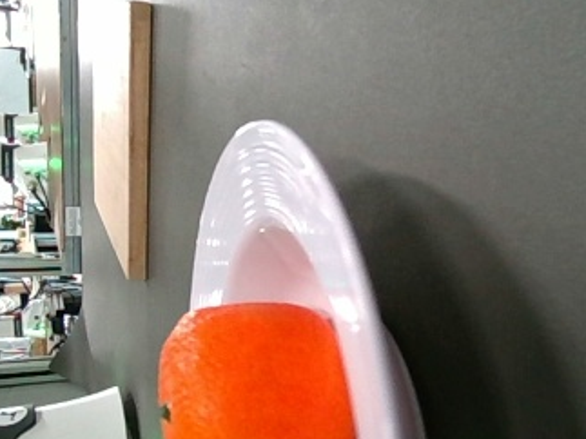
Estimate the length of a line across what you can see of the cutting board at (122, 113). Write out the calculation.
True span ≈ 23.6 cm
Endpoints: (122, 2), (122, 267)
Apparent span = 267 - 2 = 265 px
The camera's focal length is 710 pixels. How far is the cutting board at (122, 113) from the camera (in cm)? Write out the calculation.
Distance from the camera = focal length × true span / apparent span = 710 × 23.6 / 265 = 63.2 cm
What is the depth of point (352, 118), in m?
0.238
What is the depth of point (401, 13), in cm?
20.6
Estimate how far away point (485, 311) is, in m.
0.173
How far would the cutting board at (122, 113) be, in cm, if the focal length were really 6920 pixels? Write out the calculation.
Distance from the camera = focal length × true span / apparent span = 6920 × 23.6 / 265 = 616.3 cm
